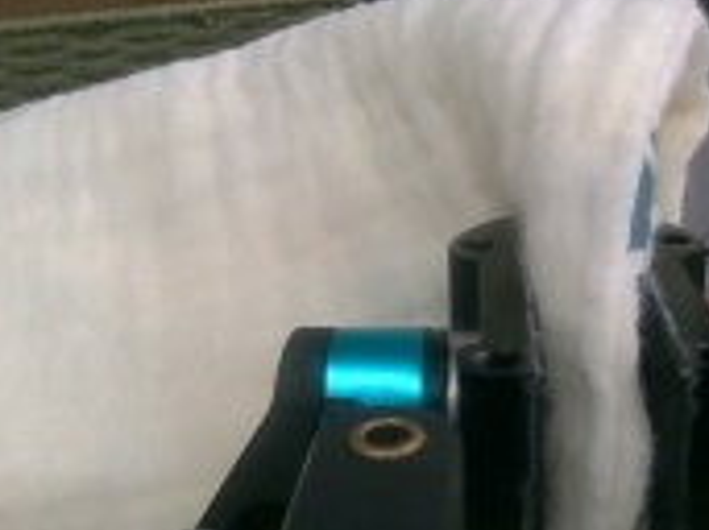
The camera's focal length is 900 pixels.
1. the spot at <18, 461> vs the spot at <648, 378>, which is further away
Reply in plain English.
That would be the spot at <18, 461>.
2. Is the towel at <114, 329> or the spot at <358, 362> the nearer one? Reply in plain English.
The spot at <358, 362> is closer to the camera.
3. Please determine whether the spot at <557, 258> is closer to the camera than the spot at <234, 428>. (yes/no)
yes
4. What is the depth value of the spot at <304, 300>? Reply in plain English.
About 16.3 cm.
5. Range to the spot at <122, 267>? Reply in plain English.
16.7 cm from the camera.
